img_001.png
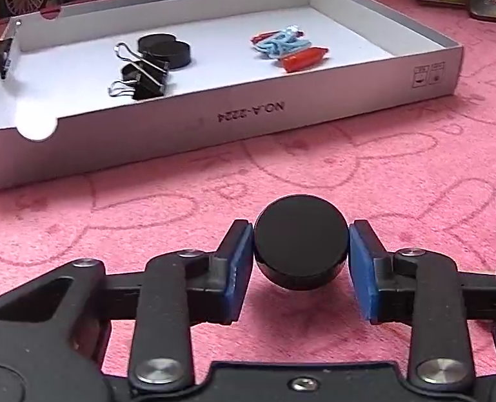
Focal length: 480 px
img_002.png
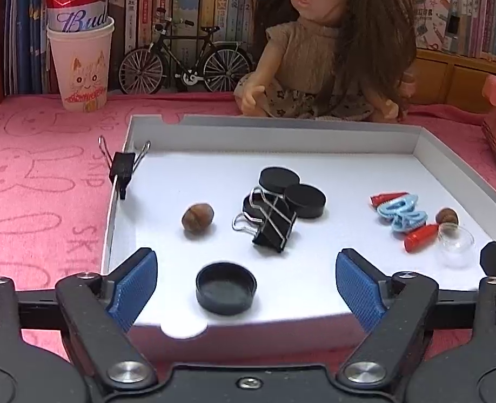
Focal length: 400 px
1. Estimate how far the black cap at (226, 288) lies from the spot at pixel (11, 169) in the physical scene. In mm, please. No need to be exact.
224 mm
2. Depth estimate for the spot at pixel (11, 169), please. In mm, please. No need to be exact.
308 mm
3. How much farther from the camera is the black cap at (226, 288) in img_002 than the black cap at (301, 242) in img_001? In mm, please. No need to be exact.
77 mm
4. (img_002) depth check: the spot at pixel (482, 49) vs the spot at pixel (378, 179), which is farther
The spot at pixel (482, 49)
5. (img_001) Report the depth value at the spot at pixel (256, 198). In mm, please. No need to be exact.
223 mm
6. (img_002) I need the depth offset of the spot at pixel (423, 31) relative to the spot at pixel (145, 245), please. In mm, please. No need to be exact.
249 mm
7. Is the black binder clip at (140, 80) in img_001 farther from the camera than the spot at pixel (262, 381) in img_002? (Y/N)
Y
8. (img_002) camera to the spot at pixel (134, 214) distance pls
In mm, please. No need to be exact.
277 mm
